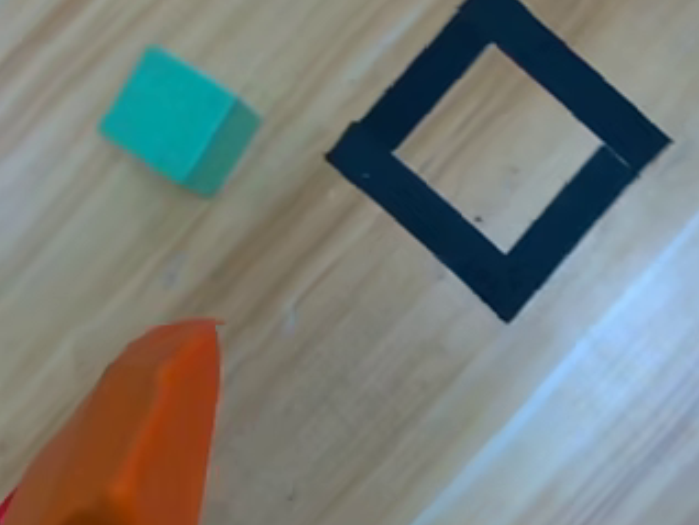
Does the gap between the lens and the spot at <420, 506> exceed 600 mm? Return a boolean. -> False
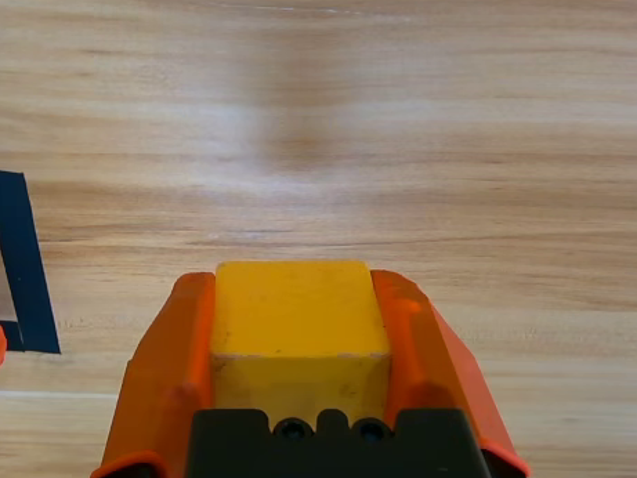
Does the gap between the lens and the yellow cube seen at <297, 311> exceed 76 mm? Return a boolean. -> True
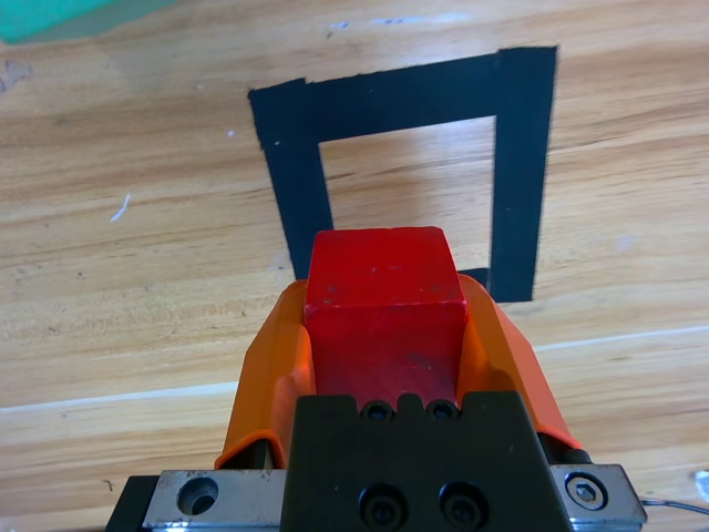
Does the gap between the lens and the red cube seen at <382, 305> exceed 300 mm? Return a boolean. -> False
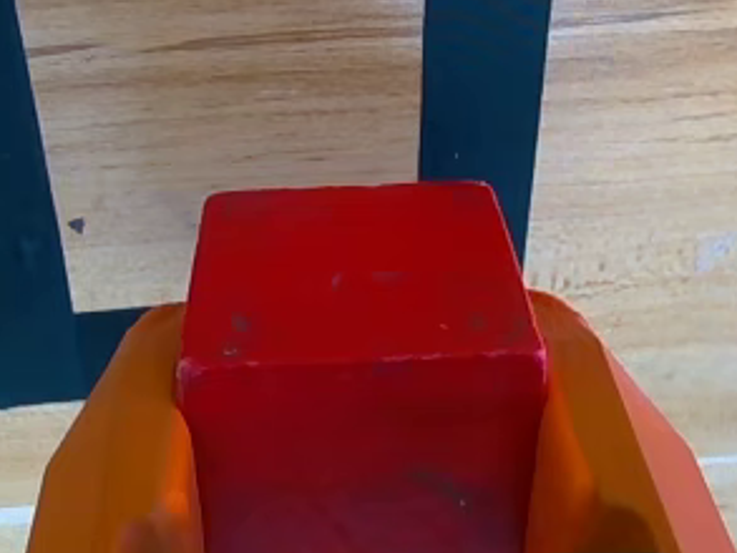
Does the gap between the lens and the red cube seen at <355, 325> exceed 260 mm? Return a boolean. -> False
